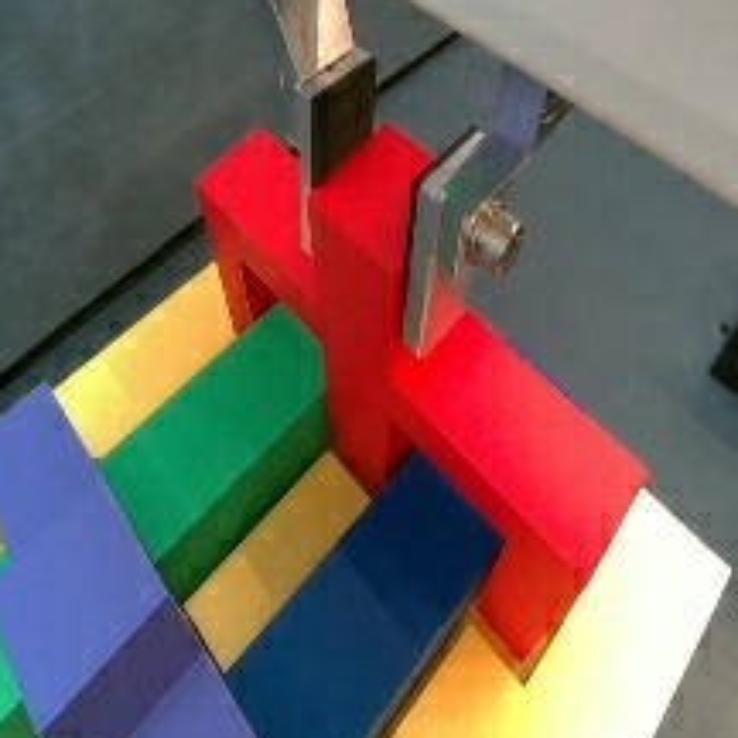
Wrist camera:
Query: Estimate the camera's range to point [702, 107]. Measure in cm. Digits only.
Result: 5.8
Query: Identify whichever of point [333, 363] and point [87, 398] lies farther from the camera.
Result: point [87, 398]
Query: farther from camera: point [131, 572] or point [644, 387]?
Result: point [644, 387]
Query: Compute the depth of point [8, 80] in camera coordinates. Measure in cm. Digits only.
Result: 28.3
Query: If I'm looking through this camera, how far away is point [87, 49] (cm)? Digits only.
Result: 30.4
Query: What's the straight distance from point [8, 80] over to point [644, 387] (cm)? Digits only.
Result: 37.2
